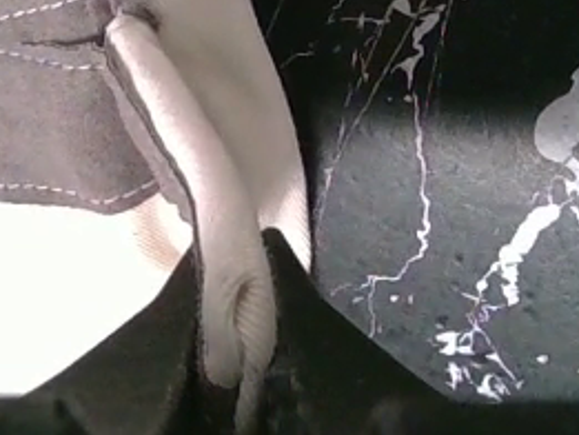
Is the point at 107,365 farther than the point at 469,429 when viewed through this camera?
Yes

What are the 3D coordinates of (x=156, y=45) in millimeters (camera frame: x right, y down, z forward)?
(-22, -29, 142)

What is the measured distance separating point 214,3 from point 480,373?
98 millimetres

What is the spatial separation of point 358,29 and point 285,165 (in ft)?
0.09

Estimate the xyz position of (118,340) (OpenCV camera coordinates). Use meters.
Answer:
(-0.018, 0.013, 0.094)

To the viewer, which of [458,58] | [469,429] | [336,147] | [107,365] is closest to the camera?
[469,429]

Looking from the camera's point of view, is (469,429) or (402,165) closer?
(469,429)

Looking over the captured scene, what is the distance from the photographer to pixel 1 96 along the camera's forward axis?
6.58 inches

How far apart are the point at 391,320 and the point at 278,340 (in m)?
0.10

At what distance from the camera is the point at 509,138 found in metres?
0.15

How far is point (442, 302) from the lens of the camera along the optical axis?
18.2 cm

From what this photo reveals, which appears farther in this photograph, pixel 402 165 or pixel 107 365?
pixel 402 165

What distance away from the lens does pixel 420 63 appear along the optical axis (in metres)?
0.15

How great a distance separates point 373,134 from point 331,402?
94 mm

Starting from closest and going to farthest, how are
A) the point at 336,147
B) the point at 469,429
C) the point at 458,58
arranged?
the point at 469,429 < the point at 458,58 < the point at 336,147

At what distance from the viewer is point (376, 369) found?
0.288 ft

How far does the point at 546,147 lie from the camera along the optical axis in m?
0.15

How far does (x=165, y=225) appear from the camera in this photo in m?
0.18

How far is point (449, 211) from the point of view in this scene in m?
0.17

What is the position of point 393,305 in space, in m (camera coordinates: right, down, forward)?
(0.022, 0.018, 0.188)

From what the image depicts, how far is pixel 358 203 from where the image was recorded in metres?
0.18

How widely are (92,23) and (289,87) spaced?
41mm

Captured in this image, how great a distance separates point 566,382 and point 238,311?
0.10 metres
